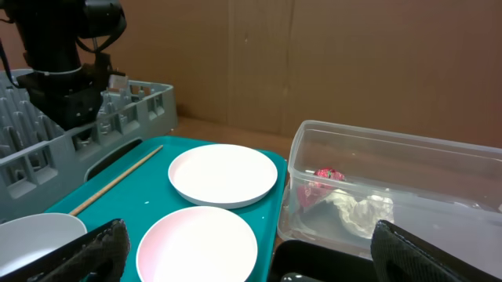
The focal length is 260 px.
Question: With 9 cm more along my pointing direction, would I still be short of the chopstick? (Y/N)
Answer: Y

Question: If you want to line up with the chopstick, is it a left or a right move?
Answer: It's left for the chopstick.

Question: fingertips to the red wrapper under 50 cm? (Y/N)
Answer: Y

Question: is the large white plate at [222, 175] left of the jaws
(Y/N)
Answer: Y

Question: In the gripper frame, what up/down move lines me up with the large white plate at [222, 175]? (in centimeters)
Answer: The up/down move of the end effector in its own frame that lines it up with the large white plate at [222, 175] is 17.3 cm down.

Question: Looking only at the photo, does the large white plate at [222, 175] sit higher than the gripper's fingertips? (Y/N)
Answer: Y.

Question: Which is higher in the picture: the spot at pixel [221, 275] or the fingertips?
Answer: In the picture, the fingertips appear higher than the spot at pixel [221, 275].

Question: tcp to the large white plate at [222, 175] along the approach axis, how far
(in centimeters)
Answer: The large white plate at [222, 175] is 31.3 cm ahead.

